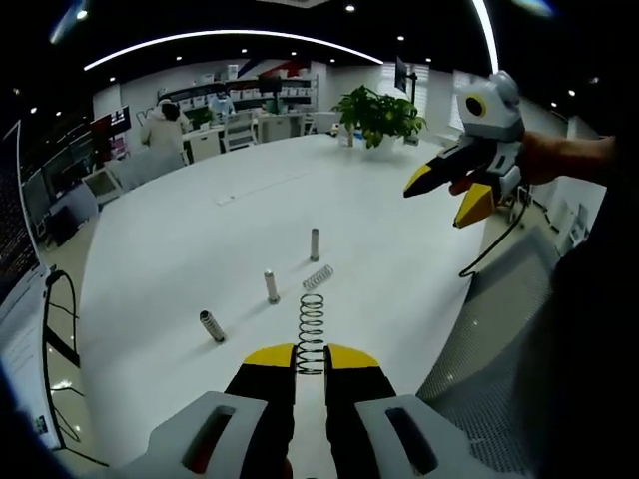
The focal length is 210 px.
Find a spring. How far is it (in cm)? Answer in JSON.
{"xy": [324, 273], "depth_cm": 32.5}
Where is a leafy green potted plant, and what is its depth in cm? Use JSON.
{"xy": [384, 119], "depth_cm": 68.7}
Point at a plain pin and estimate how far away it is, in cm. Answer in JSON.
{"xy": [270, 278], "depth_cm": 25.6}
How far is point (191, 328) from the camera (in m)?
0.244
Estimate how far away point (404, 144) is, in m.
1.281
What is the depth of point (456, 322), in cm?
25.1
